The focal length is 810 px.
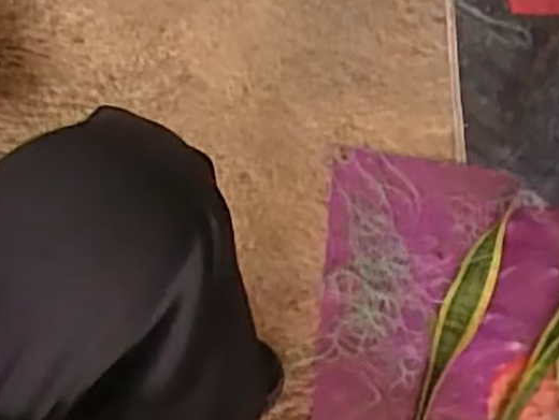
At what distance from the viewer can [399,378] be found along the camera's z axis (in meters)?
0.81

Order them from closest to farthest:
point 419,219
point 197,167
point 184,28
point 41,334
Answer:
point 41,334
point 197,167
point 419,219
point 184,28

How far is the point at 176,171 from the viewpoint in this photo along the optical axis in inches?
15.21

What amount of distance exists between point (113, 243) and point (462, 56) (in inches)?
29.86

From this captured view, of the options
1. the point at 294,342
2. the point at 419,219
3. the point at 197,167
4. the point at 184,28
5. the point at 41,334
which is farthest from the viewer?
the point at 184,28

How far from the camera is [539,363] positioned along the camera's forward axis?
32.86 inches

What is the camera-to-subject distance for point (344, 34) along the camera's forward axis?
3.411ft

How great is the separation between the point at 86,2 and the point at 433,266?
53.2 centimetres

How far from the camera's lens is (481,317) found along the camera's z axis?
33.48 inches

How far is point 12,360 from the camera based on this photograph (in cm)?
36.3

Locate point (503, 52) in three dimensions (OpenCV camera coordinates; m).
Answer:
(0.279, -0.198, 1.054)

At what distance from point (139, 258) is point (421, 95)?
0.70m

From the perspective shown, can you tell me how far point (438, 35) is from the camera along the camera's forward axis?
1054 millimetres

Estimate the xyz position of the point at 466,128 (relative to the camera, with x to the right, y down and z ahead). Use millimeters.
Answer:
(224, -98, 1009)

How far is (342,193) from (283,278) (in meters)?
0.12

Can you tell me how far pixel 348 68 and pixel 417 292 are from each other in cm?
30.4

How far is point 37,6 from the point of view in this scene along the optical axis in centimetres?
98.7

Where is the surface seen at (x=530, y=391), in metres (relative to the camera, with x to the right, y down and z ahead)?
(0.248, 0.181, 0.824)

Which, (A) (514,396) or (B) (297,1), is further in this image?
(B) (297,1)

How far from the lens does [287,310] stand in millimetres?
837

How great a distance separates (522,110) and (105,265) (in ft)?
2.30

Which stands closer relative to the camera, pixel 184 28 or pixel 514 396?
pixel 514 396
